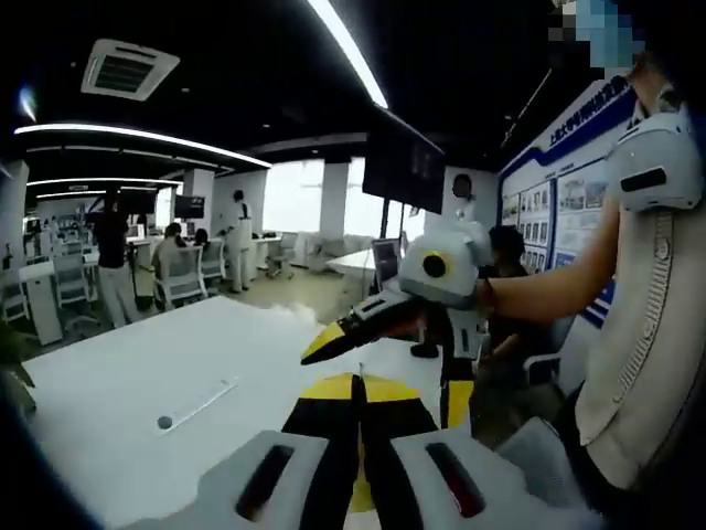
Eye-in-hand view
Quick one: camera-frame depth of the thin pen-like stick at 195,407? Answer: Somewhere near 1.2 feet.
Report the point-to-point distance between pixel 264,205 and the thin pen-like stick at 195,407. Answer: 19.1 feet
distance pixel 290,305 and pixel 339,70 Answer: Estimated: 10.2 feet.
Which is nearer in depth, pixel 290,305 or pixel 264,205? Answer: Looks like pixel 290,305.
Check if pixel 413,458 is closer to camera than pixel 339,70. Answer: Yes
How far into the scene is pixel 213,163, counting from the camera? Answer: It's about 16.1 feet away.
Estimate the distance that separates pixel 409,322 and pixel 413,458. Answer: Somewhere around 0.6 feet.
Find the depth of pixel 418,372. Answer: The depth is 2.1 feet.
